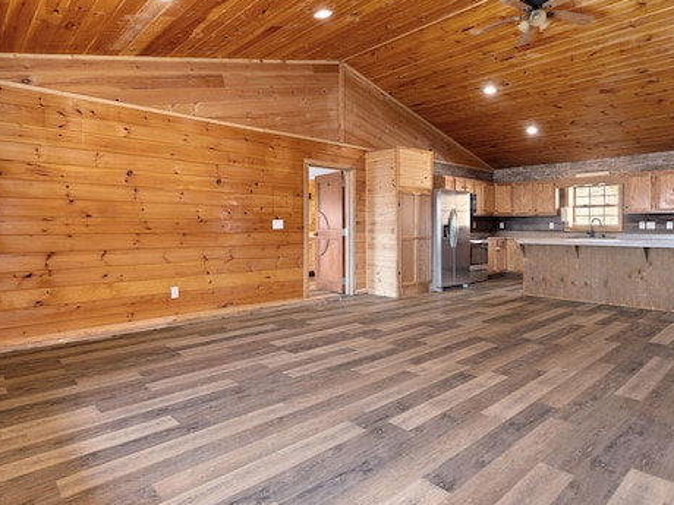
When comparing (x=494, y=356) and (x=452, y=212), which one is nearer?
(x=494, y=356)

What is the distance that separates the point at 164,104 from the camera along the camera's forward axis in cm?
485

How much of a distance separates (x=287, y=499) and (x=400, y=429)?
83 centimetres

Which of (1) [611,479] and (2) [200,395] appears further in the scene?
(2) [200,395]

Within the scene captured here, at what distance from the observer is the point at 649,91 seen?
5.94 metres

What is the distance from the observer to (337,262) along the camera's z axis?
7106 millimetres

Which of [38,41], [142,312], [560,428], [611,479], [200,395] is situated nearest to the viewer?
[611,479]

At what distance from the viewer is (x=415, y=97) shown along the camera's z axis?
23.9ft

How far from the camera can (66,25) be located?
3574 mm

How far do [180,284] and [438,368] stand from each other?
122 inches

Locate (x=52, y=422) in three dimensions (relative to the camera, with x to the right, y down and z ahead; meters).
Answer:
(-1.67, 0.99, 2.61)

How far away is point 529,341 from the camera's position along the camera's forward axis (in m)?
4.23

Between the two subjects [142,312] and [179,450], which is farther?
[142,312]

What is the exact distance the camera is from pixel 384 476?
6.70ft

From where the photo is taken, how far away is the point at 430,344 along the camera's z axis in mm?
4149

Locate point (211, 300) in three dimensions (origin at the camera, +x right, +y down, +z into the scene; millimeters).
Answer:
(-1523, 578, 5348)

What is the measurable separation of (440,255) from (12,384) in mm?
5909

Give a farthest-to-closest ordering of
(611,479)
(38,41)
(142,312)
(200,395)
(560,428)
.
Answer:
1. (142,312)
2. (38,41)
3. (200,395)
4. (560,428)
5. (611,479)

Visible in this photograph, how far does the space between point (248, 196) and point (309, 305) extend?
1741 millimetres

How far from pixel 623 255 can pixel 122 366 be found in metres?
6.10

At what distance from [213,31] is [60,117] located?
1.71m

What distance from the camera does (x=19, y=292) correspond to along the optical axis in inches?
161

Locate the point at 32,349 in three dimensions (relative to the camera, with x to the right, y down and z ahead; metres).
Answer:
(-2.82, 0.89, 4.11)
